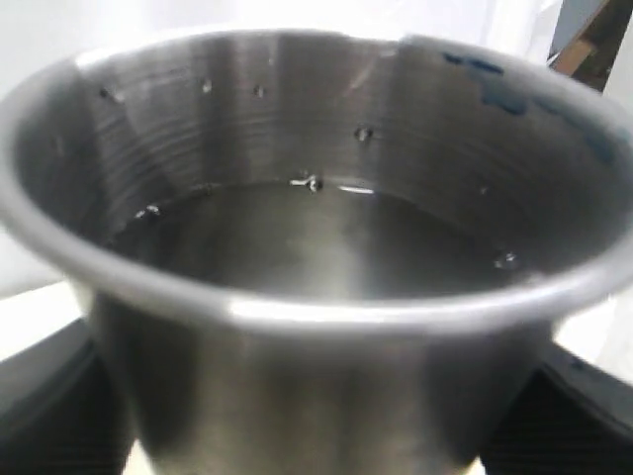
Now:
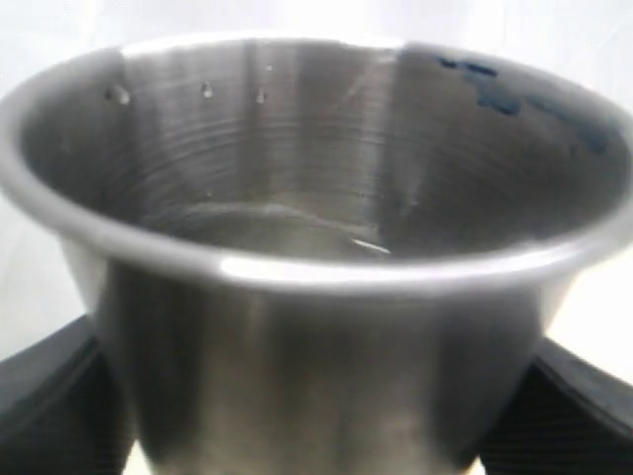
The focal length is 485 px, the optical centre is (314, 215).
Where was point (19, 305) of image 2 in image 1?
out of view
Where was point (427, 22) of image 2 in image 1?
[222, 18]
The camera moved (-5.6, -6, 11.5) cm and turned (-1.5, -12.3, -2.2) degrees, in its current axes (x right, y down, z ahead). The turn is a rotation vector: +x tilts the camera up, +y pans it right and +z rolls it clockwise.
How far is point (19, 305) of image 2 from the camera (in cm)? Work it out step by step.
Same point in image 1: out of view, so can't triangulate
Depth by eye ≈ 27.7 cm
